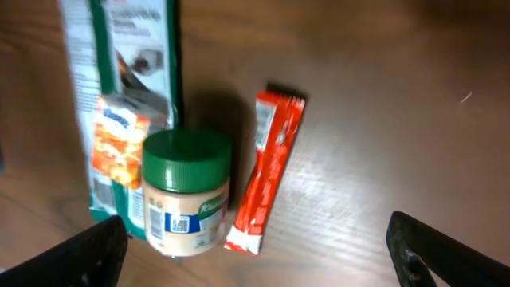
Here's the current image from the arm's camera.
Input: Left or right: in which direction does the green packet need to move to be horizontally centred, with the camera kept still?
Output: right
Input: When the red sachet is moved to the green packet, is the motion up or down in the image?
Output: up
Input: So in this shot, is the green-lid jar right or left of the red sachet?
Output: left
